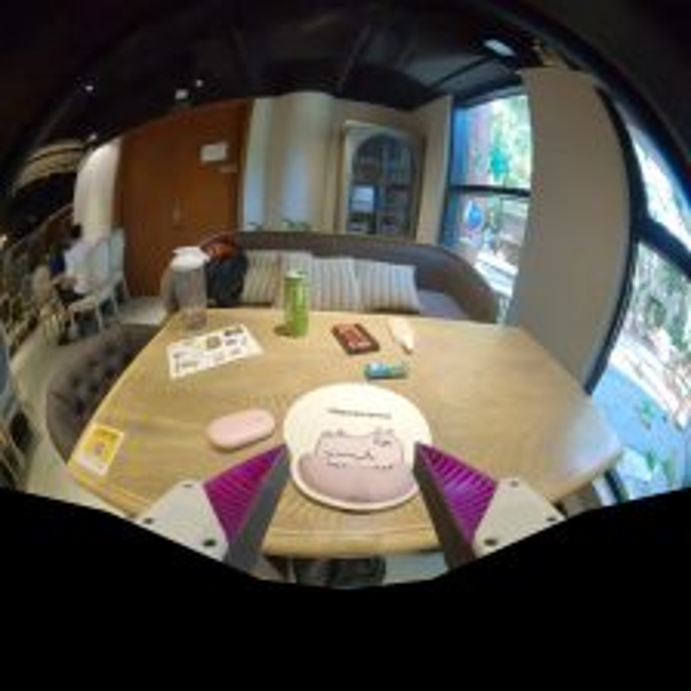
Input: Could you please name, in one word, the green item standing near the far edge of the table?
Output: Can
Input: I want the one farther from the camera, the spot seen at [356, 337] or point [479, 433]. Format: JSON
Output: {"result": "spot seen at [356, 337]"}
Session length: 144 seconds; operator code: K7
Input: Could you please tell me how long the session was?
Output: The session was 144 seconds long.
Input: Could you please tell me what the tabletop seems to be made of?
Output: The tabletop seems to be made of wood.
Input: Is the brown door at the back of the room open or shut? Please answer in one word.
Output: Shut
